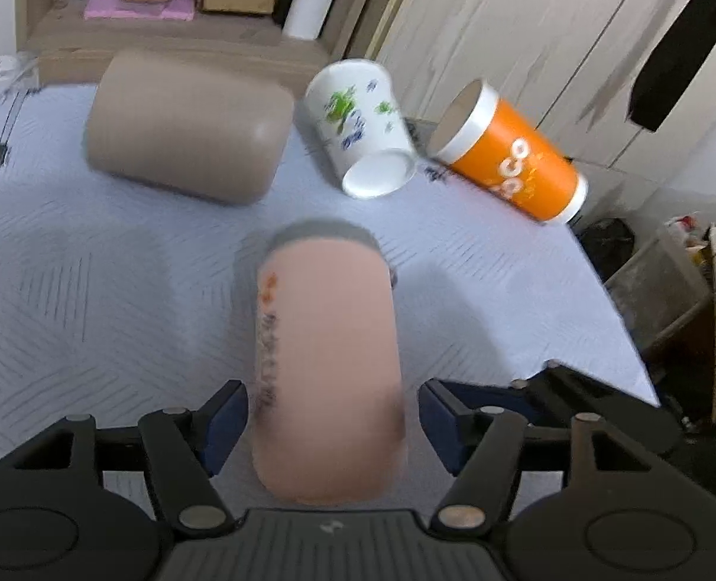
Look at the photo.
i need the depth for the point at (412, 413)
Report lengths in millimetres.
around 225 millimetres
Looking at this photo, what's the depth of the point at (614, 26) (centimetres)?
around 58.2 centimetres
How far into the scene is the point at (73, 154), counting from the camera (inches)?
around 9.0 inches
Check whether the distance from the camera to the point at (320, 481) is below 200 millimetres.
yep
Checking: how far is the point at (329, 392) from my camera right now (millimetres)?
around 136 millimetres
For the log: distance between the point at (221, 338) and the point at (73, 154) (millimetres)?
around 161 millimetres
